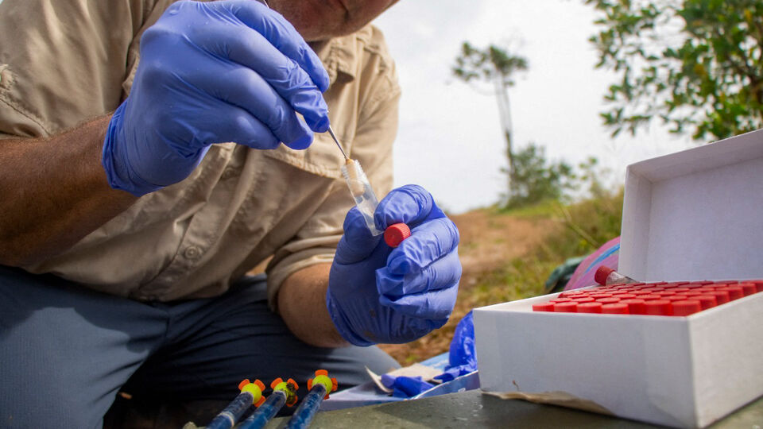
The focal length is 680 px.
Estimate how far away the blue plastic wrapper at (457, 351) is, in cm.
59.4
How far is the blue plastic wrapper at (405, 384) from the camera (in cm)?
55.4
